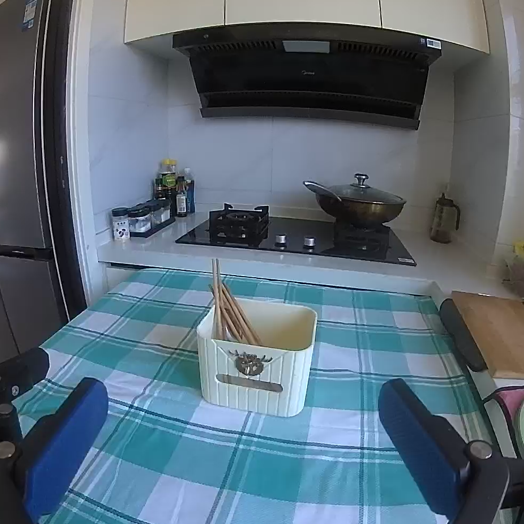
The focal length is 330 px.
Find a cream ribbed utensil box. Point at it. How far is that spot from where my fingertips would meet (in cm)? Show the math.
Where the fingertips would meet: pixel (244, 372), depth ≈ 12.9 cm
Cream ribbed utensil box: pixel (266, 378), depth ≈ 43.6 cm
Forward = object depth − fingertip depth = 43.6 − 12.9 = 30.7 cm
Right of the fingertips ≈ 3.3 cm
Down from the fingertips ≈ 9.6 cm
Total distance = √(forward² + right² + down²) = √(30.7² + 3.3² + 9.6²) = 32.3 cm
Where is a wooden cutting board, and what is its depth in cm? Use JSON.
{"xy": [518, 350], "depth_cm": 43.7}
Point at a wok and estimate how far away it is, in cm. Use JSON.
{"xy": [358, 205], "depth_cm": 93.3}
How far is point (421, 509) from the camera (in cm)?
28.5
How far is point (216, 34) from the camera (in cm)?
84.5
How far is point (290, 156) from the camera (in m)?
1.309
